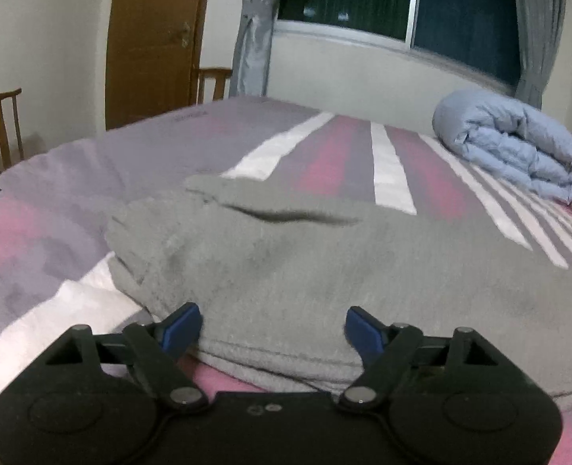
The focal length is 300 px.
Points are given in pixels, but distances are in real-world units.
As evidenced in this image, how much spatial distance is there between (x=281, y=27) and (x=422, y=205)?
1.620m

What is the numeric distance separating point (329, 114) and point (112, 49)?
5.682ft

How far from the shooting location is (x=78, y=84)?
60.30 inches

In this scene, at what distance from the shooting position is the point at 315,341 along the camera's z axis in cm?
13.6

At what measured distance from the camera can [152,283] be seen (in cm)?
14.8

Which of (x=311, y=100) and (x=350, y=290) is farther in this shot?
(x=311, y=100)

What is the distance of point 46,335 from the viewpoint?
0.386 ft

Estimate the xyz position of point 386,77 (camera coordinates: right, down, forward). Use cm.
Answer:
(58.3, -88.6, 145.3)

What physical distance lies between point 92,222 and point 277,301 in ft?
0.612

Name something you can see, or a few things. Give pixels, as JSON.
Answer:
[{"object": "soft grey fleece pants", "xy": [321, 272]}]

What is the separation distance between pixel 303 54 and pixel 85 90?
1.579 metres

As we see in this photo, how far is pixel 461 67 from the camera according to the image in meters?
1.328

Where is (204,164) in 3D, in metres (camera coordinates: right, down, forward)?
(-0.111, -0.094, 0.387)

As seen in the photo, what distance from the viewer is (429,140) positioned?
965 millimetres

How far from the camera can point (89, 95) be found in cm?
167.2

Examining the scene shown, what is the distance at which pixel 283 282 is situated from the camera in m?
0.162

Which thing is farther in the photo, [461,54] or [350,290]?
[461,54]

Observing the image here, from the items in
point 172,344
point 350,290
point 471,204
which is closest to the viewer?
point 172,344
